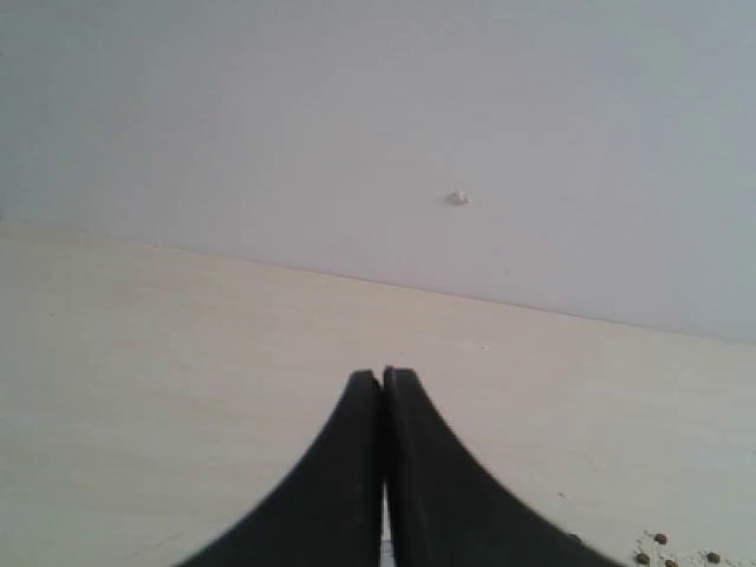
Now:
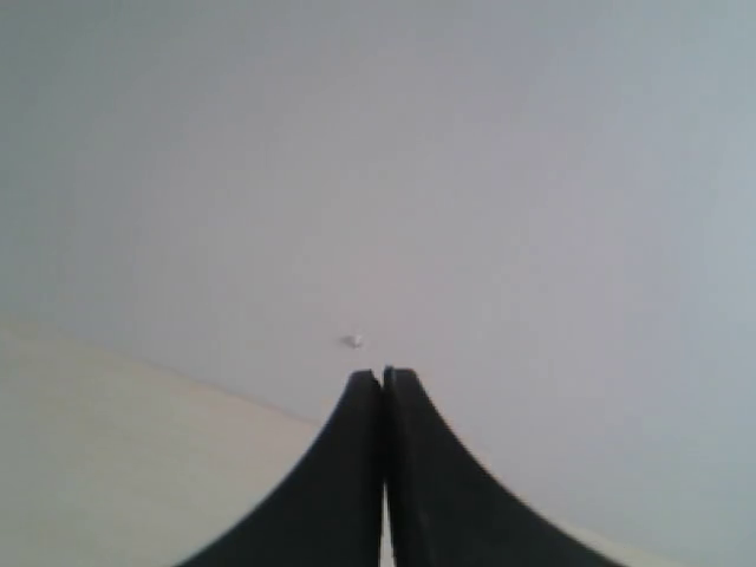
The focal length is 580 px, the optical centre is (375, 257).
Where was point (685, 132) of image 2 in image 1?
out of view
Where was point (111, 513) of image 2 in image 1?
[266, 386]
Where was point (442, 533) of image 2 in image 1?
on the gripper
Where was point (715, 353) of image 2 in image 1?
out of view
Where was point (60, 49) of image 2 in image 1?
out of view
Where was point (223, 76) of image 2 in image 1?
out of view
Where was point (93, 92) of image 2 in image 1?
out of view
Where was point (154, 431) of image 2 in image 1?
[285, 317]
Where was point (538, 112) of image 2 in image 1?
out of view
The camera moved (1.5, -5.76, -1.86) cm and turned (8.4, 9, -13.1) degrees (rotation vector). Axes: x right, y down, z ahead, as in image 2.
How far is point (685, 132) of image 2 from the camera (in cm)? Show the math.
Same point in image 1: out of view, so can't triangulate
Depth by eye: about 55.4 cm
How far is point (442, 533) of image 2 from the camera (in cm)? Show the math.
Same point in image 1: it moves with the camera, so can't triangulate
Depth by eye: about 6.4 cm
